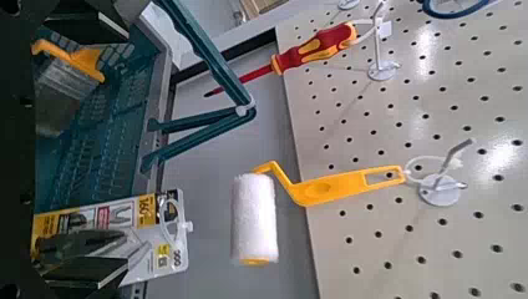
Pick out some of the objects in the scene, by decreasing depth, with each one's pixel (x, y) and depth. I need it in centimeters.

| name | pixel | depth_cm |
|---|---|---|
| metal pegboard hook | [381, 70] | 35.6 |
| white pegboard | [458, 80] | 30.6 |
| red yellow screwdriver | [328, 42] | 30.0 |
| teal plastic basket | [95, 160] | 29.8 |
| metal pegboard hook | [438, 188] | 25.9 |
| yellow paint roller | [253, 206] | 24.2 |
| white plastic ring | [240, 111] | 22.7 |

